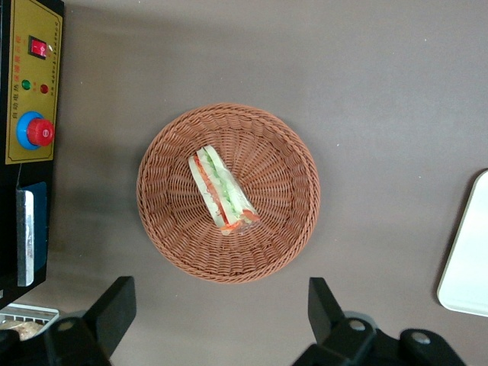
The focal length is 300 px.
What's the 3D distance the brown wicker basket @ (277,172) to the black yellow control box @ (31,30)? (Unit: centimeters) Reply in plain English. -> Around 41.5 centimeters, point to point.
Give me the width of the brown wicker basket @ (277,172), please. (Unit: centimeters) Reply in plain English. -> It measures about 29.4 centimeters.
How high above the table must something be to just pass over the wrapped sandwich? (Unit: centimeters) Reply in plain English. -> Its top is 10.1 centimeters up.
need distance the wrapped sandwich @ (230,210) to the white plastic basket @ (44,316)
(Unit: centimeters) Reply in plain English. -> About 45.9 centimeters apart.
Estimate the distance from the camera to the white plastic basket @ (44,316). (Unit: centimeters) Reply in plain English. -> I'd say 57.8 centimeters.
